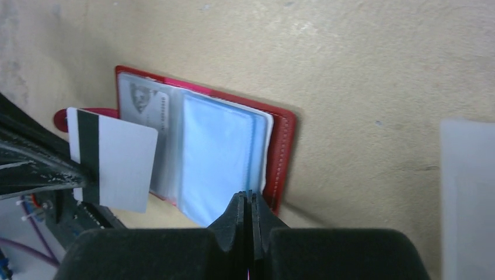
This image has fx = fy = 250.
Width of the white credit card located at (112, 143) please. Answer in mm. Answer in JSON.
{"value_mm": 55}
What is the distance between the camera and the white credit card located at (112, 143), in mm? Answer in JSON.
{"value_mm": 167}
